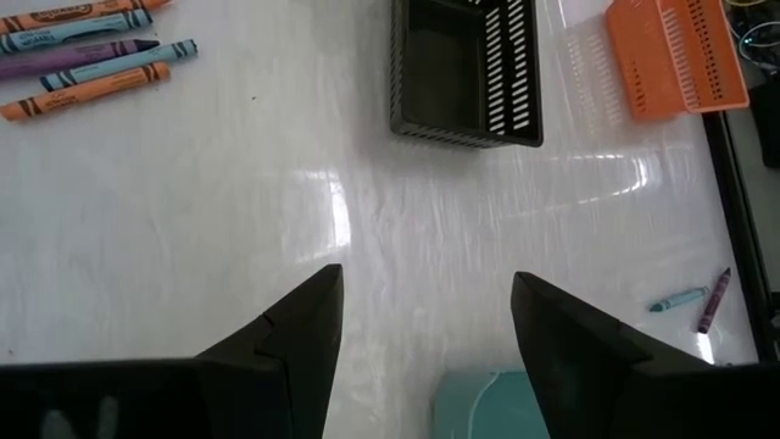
jaws-to-orange crayon at pixel 37,105 translation (inches): left by 7.9, then up by 1.6, then forward by 4.7
the teal-blue crayon at pixel 183,49 L/R of the fingertips: left
the purple crayon at pixel 63,59 separation from fingertips (inches): 9.6
the black basket at pixel 464,62 lateral offset from the jaws (inches): right by 2.0
jaw tips to the teal-blue crayon at pixel 183,49 forward along the gripper's axis (inches): 6.6
wrist image vertical delta from the tool axis to the black basket at pixel 464,62 (inches): up by 2.5
